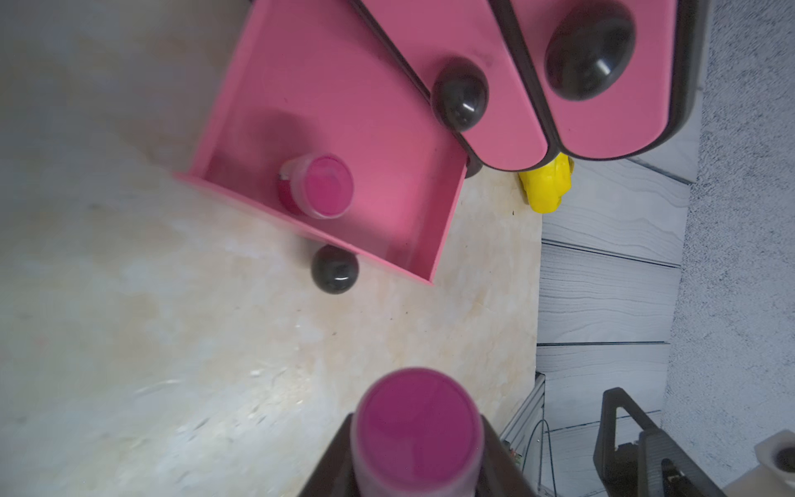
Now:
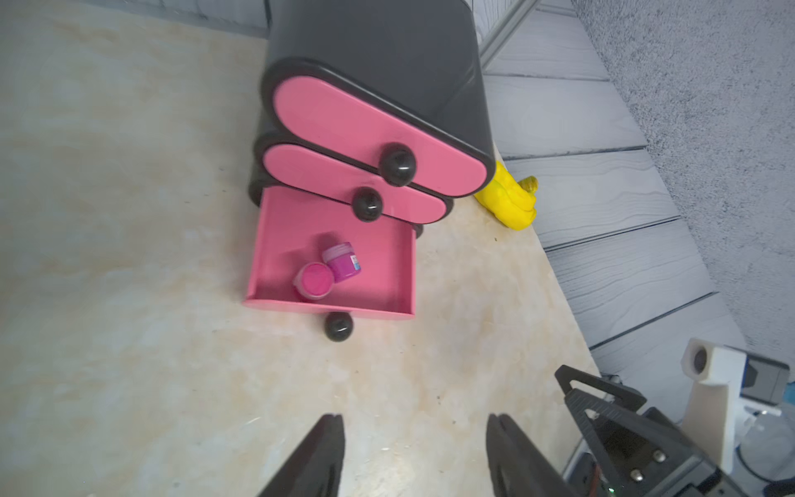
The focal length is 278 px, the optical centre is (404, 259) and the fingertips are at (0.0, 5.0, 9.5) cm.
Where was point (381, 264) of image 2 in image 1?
[406, 193]
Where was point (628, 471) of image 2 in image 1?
out of view
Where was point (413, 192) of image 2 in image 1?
[527, 121]
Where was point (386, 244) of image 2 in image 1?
[420, 169]
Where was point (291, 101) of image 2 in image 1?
out of view
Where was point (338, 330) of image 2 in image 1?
[336, 278]
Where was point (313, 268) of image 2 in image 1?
[328, 167]
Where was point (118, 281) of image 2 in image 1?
out of view
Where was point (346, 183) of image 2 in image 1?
[448, 38]
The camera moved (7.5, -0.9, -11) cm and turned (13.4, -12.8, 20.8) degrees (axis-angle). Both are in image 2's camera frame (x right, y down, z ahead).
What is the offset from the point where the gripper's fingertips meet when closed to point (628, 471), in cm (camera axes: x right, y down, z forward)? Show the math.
Match in image 1: out of view, so can't triangulate
Depth ≈ 20.7 cm
Right of the camera ≈ 16.7 cm
Down from the camera ≈ 14.9 cm
From the fingertips = (right, down, depth) - fingertips = (16.7, 14.9, 20.7) - (0.0, 5.0, 9.5) = (16.7, 9.9, 11.2) cm
If I closed now, would that point be between the fingertips? no
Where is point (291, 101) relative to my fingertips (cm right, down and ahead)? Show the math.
Match in image 1: out of view, so can't triangulate
Depth ≈ 17.1 cm
Right of the camera ≈ -7.0 cm
Down from the camera ≈ -9.1 cm
From the fingertips = (right, down, depth) - fingertips = (-7.0, -9.1, 17.1) - (0.0, 5.0, 9.5) = (-7.0, -14.1, 7.6) cm
If I closed now, would that point be between the fingertips? no
